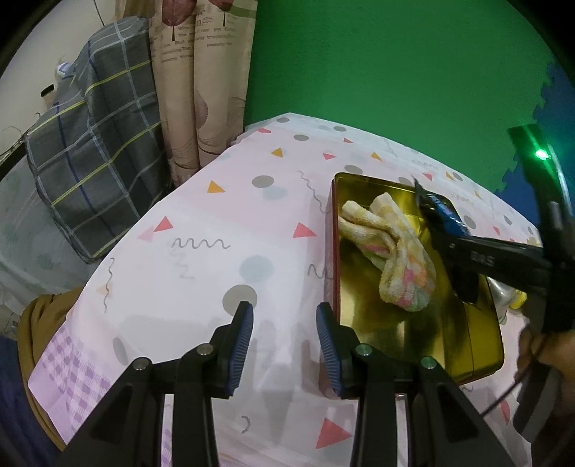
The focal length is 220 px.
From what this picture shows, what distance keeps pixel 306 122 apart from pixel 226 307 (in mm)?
467

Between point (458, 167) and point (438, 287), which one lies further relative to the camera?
point (458, 167)

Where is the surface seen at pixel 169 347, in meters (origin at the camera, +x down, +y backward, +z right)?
(0.088, -0.161, -0.101)

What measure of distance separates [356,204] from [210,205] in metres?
0.181

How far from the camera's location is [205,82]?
315mm

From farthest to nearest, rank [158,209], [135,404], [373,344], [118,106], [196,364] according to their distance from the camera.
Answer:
1. [118,106]
2. [158,209]
3. [373,344]
4. [196,364]
5. [135,404]

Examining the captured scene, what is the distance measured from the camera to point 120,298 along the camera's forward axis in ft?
0.602

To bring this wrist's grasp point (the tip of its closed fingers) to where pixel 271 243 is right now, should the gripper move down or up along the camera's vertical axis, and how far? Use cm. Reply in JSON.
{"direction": "up", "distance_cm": 3.9}

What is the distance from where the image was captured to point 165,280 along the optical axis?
0.202 m

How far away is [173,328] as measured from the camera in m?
0.172

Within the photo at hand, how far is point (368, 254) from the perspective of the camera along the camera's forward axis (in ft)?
0.715

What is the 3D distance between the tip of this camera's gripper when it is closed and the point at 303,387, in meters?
0.080

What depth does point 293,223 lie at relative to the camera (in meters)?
0.256

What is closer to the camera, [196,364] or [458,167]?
[196,364]

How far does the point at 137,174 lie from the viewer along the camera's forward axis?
0.529m

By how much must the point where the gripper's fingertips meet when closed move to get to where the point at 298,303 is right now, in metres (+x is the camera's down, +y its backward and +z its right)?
(0.016, -0.065, 0.014)

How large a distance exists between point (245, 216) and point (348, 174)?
0.135 m

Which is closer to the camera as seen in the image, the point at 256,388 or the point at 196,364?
the point at 196,364

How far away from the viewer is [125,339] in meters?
0.158

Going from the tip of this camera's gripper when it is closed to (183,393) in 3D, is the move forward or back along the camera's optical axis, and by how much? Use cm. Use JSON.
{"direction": "back", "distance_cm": 7.8}

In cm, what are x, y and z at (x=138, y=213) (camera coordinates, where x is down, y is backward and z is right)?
(-9.8, -54.2, -42.8)

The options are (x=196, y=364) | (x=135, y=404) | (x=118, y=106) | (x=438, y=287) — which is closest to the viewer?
(x=135, y=404)

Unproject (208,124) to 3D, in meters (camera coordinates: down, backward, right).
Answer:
(-0.252, -0.384, -0.155)

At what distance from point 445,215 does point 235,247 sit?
21.8cm

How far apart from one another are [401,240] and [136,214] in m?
0.651

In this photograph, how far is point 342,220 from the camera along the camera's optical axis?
203 millimetres

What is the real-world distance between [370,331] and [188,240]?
213 mm
